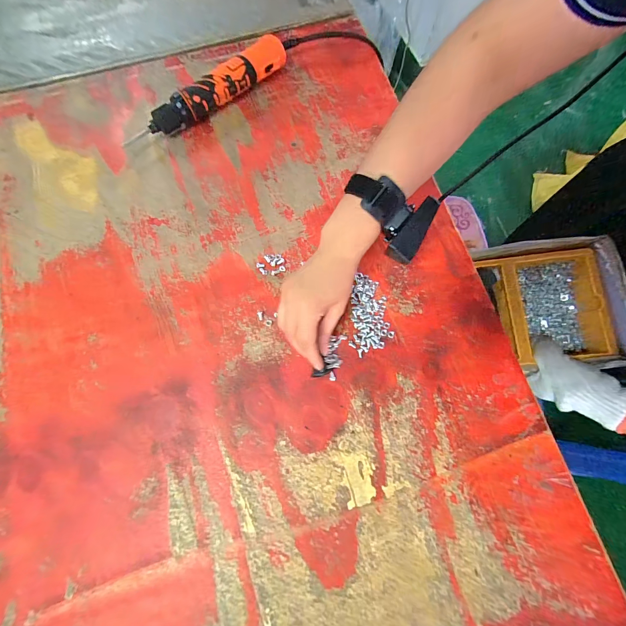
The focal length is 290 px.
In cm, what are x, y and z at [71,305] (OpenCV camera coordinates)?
(-31.2, -1.0, 37.1)

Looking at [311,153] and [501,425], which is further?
[311,153]

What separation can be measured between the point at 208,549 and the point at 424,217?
421 millimetres

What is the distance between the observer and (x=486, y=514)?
31.6 cm

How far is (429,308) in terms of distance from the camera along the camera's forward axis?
1.209ft

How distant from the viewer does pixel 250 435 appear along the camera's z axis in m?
0.333

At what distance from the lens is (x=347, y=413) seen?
340mm

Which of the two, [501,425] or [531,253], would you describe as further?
[531,253]

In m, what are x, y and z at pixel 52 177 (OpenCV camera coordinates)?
(-0.383, -0.199, 0.422)

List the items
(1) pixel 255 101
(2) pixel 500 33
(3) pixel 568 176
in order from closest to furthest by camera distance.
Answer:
(2) pixel 500 33 < (1) pixel 255 101 < (3) pixel 568 176

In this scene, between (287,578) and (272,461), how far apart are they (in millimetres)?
115

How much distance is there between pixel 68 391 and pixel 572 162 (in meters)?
1.843

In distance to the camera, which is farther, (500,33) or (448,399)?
(448,399)

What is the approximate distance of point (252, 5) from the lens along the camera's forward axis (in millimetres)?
500

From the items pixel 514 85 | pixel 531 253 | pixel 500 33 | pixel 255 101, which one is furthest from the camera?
pixel 255 101

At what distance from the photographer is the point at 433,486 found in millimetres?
322

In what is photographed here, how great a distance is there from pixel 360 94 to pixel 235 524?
61.1 centimetres

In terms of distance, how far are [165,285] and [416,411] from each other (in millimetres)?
353

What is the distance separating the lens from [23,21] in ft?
1.637

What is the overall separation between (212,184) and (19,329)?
31.1 centimetres

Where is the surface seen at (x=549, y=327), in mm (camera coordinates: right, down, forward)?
(344, 21, 418)

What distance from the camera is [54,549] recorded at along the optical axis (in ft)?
1.009

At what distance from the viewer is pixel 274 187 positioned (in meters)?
0.414
